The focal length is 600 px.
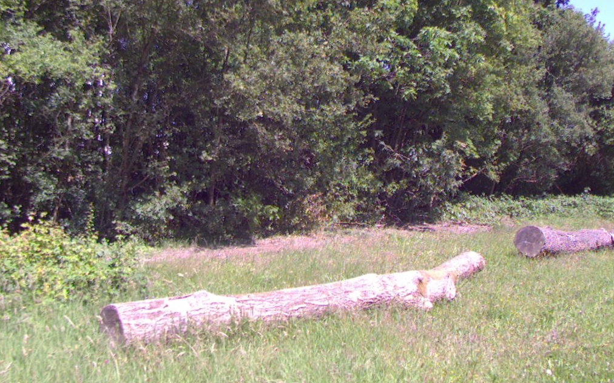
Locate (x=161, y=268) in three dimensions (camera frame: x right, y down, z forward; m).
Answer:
(-1.76, 0.89, 7.09)

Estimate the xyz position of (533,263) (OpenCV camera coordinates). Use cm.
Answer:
(366, 114, 1027)

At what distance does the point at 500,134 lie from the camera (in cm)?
2426

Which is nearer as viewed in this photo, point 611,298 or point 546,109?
point 611,298

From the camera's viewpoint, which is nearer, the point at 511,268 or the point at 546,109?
the point at 511,268

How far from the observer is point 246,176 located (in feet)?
44.7

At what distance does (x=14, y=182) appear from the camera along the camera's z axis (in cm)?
1250

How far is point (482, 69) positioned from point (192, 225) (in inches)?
320

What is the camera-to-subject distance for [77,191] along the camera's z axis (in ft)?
37.9

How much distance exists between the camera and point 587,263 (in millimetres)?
9784

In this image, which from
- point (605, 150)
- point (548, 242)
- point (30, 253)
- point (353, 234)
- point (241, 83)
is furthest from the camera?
point (605, 150)

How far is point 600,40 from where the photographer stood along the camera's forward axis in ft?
77.9

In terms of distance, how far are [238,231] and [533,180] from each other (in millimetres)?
18548

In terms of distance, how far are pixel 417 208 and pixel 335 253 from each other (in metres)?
9.28

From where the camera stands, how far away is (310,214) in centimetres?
1289

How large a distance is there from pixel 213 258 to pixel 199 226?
8.18 feet

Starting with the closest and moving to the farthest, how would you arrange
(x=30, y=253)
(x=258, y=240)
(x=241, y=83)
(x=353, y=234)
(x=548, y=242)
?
(x=30, y=253) → (x=241, y=83) → (x=548, y=242) → (x=258, y=240) → (x=353, y=234)

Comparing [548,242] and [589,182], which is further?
[589,182]

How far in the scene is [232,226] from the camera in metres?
13.2

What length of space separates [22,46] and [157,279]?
16.4ft

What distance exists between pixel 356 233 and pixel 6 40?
26.0 feet

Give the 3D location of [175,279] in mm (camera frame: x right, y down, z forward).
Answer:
(-1526, 983, 6853)

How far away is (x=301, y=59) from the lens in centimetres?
1118
